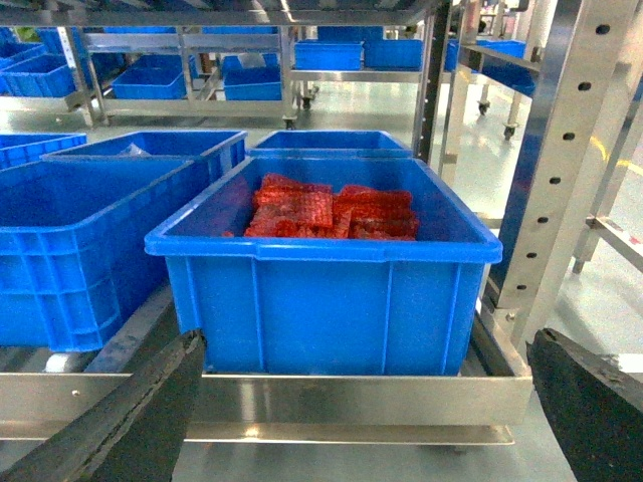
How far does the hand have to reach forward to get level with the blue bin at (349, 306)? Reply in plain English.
Roughly 25.5 centimetres.

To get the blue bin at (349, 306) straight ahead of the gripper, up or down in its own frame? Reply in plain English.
It's down.

